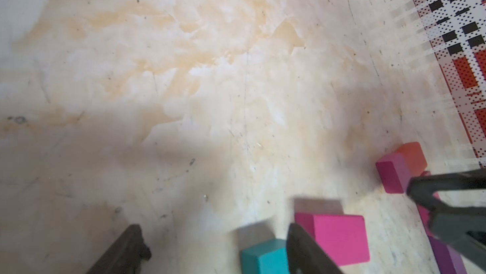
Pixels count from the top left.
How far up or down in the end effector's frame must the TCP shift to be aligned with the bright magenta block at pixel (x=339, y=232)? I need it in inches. 1.9 inches down.
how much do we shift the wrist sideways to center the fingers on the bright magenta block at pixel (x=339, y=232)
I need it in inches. 3.3 inches right.
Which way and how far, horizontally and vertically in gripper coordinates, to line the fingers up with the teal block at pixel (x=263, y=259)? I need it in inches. 1.0 inches right / 1.1 inches down.
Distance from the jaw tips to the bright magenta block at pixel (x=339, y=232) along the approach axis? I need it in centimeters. 3.6 centimeters.
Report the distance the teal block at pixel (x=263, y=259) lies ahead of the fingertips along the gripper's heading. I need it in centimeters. 0.8 centimeters.
